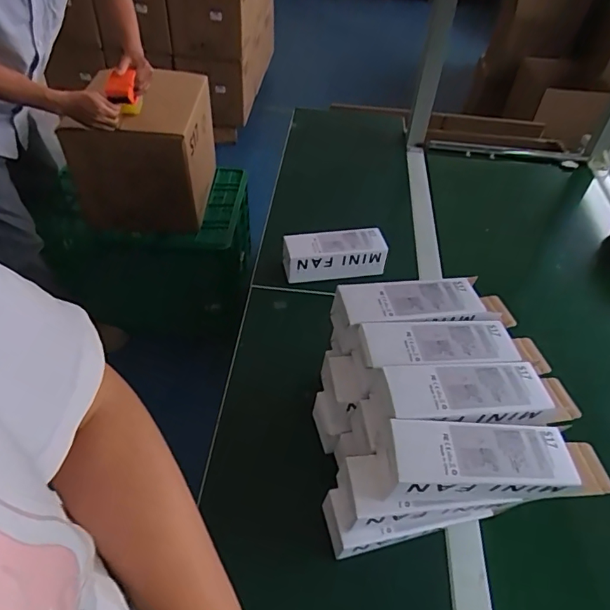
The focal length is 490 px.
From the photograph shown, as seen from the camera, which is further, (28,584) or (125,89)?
(125,89)

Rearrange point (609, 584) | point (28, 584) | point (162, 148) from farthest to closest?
point (162, 148) > point (609, 584) > point (28, 584)

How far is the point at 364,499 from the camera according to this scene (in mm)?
494

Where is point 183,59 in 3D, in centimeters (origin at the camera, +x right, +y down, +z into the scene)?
(-58.8, -119.0, 240.1)

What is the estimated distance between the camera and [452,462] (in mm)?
457

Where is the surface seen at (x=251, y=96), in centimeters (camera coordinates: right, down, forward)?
(-29.9, -115.6, 274.3)

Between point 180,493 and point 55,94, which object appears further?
point 55,94

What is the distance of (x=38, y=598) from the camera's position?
17.5 centimetres

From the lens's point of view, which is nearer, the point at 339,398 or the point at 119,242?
the point at 339,398

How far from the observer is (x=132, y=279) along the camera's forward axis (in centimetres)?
155.2

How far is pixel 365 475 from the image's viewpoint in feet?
1.668

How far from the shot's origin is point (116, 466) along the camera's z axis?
0.364 meters

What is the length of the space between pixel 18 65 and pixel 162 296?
2.323ft

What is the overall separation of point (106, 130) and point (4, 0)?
32.2 cm

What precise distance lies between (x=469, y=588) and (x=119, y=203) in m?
1.276

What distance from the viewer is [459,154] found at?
1235 mm

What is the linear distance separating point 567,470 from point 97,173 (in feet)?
4.371

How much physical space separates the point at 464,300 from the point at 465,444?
20.7cm

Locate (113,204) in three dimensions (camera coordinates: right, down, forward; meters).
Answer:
(-0.549, -0.288, 1.424)

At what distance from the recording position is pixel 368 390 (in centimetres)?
56.3

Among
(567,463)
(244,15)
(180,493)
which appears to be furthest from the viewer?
(244,15)

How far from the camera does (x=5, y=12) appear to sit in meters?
1.059

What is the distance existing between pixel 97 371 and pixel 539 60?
2670mm
